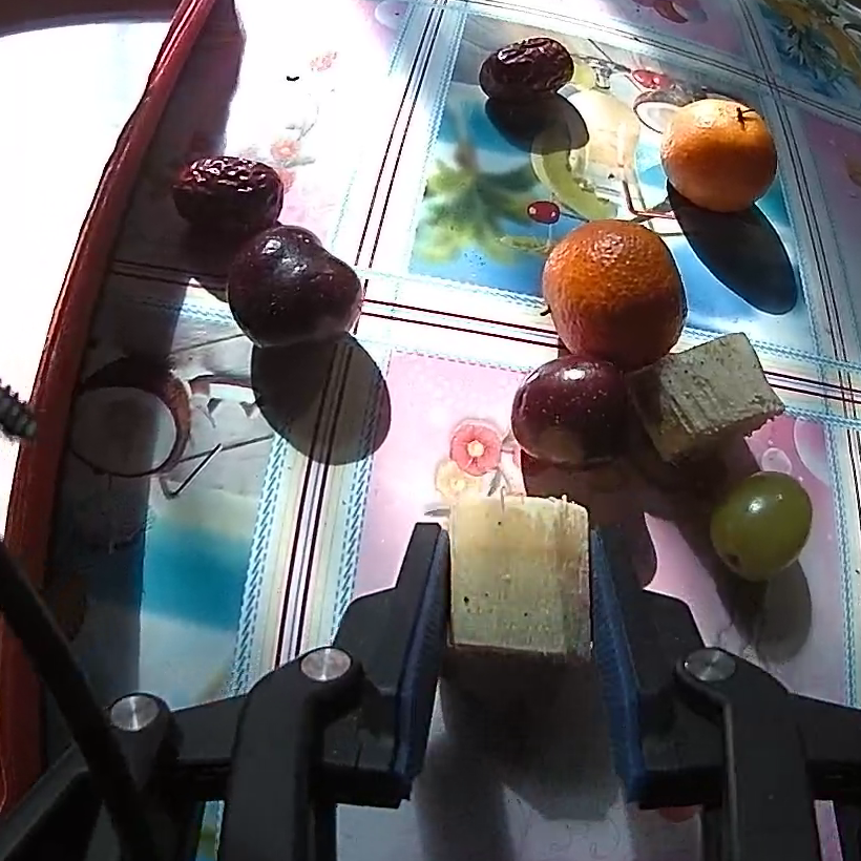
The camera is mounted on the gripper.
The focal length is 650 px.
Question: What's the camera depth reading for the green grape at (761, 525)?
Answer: 13.2 centimeters, roughly.

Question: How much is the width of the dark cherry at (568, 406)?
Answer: It's about 2.4 centimeters across.

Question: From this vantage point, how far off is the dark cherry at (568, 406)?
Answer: About 13.0 centimeters from the camera.

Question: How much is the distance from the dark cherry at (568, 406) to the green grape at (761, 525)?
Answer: ~5.1 centimeters

